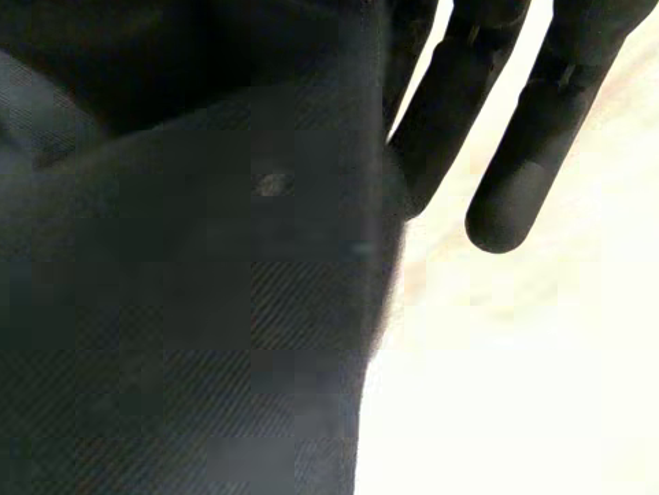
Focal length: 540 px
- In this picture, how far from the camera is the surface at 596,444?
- 57.4 centimetres
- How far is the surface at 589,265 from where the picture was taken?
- 59.0 centimetres
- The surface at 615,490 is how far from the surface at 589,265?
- 23.6 centimetres
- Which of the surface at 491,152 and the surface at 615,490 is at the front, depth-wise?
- the surface at 615,490
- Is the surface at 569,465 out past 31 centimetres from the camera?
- yep
